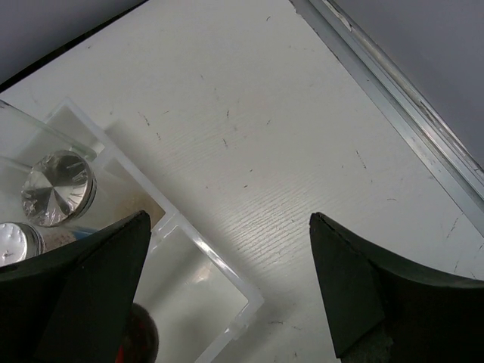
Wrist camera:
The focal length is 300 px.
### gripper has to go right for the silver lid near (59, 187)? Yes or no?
no

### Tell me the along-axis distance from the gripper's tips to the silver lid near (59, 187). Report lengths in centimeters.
7.5 cm

